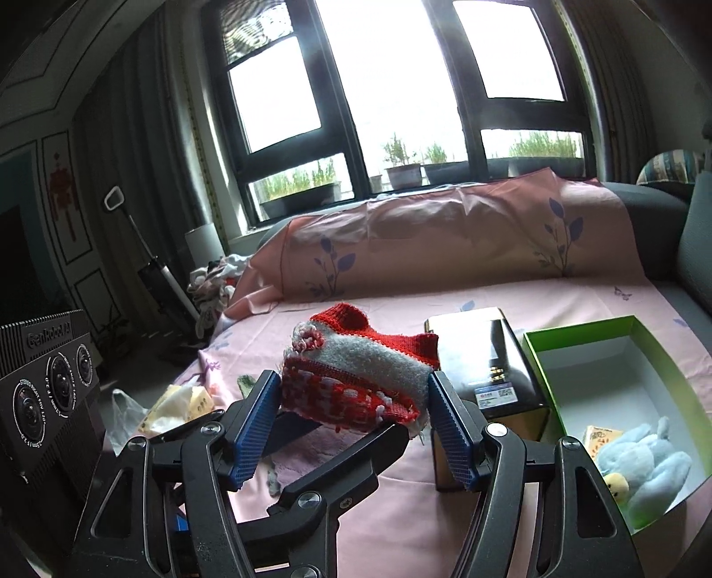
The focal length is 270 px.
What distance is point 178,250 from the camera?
136.1 centimetres

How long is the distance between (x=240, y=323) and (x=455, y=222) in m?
0.582

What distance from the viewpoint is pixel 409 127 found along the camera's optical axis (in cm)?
109.5

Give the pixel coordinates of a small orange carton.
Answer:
(600,437)

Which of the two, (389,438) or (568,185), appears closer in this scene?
(389,438)

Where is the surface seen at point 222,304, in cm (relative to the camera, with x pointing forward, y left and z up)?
(74.7, 38.6, 0.1)

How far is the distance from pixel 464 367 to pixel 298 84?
144.5 cm

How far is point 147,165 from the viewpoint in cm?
113.4

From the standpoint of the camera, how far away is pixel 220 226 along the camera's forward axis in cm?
134.5

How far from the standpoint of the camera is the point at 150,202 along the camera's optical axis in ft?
4.098

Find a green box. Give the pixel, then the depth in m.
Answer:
[574,331], 0.267 m

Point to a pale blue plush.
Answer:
[645,466]

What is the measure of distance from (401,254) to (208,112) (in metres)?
1.331

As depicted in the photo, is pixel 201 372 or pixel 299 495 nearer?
pixel 299 495

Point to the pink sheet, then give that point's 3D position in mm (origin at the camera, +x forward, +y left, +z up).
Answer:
(378, 524), at (200, -24, -210)

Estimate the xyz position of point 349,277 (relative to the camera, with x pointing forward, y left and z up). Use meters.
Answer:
(0.694, 0.011, 0.069)

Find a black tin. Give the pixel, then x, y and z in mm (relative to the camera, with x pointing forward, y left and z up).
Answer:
(484, 355), at (210, -110, -43)

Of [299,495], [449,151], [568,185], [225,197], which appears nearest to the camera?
[299,495]

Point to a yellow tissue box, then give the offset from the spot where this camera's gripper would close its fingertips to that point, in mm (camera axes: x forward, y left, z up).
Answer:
(177, 405), offset (208, 270, -118)

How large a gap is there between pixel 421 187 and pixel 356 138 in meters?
0.397

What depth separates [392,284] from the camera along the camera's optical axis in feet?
2.119

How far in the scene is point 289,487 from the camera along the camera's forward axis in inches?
2.89

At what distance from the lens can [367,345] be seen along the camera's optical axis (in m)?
0.111
